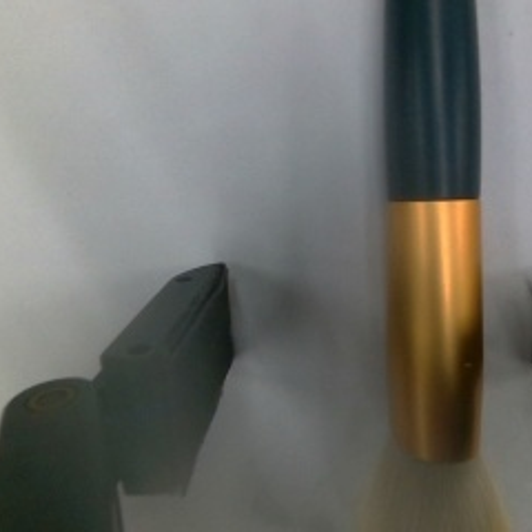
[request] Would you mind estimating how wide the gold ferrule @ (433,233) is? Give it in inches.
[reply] Around 0.6 inches.
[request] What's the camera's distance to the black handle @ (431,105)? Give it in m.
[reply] Around 0.071 meters.
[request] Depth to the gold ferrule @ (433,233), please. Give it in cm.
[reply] Around 7.2 centimeters.
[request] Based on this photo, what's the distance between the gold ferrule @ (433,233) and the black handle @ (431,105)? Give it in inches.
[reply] Around 0.7 inches.
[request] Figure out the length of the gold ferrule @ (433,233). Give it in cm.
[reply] Around 4.1 centimeters.
